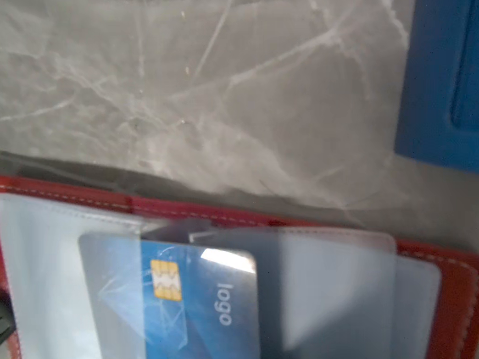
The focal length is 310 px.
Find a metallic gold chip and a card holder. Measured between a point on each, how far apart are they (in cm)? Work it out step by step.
Metallic gold chip: pixel (165, 281), depth: about 9.0 cm
Card holder: pixel (464, 328), depth: about 8.0 cm
Gap in the image plane: about 8.1 cm
Depth gap = 9.0 - 8.0 = 1.0 cm
Distance = sqrt(gap in the image plane^2 + depth gap^2) = sqrt(8.1^2 + 1.0^2) = 8.2 cm
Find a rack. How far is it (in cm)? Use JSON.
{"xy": [437, 90], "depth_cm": 5.9}
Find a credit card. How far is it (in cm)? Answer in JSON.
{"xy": [203, 352], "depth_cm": 9.3}
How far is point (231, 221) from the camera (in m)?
0.087
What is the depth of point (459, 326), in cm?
8.0
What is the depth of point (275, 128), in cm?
8.2
